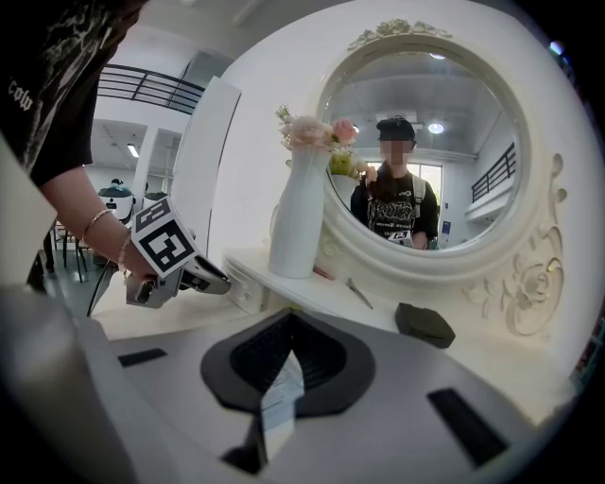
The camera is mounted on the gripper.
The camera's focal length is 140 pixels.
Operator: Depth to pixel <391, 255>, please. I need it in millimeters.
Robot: 202
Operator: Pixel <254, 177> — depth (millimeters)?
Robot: 517
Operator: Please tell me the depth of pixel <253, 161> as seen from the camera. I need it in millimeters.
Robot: 530
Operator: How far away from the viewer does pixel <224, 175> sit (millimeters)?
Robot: 748
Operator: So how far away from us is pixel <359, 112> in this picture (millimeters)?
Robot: 283
